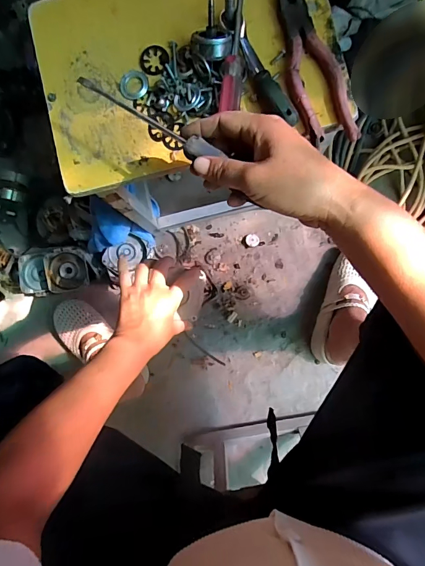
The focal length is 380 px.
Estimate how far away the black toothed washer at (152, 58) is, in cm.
43.1
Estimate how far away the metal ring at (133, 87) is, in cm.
43.2
